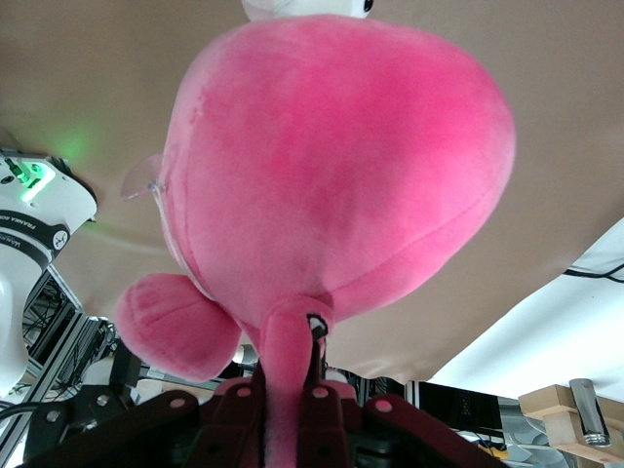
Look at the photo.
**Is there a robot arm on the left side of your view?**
Yes, a white one.

**Which is the far one, point (87, 114) or point (91, 239)?**
point (91, 239)

**Work out how far the toy at (331, 175) is from the camera's viewpoint. Measure in cm.**
14.7

**The toy at (331, 175) is how far from point (91, 239)? Measure in cm.**
93.8

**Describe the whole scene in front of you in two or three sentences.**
A large pink plush toy fills most of the view, with part of it between the dark gripper fingers at the bottom. A white robot arm with a glowing green light is on the left, with metal framing and cables behind it. On the right there are a white surface, some light wooden pieces and a shiny metal cylinder.

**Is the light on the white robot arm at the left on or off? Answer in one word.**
On

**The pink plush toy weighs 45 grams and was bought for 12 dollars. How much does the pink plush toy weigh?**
45 grams

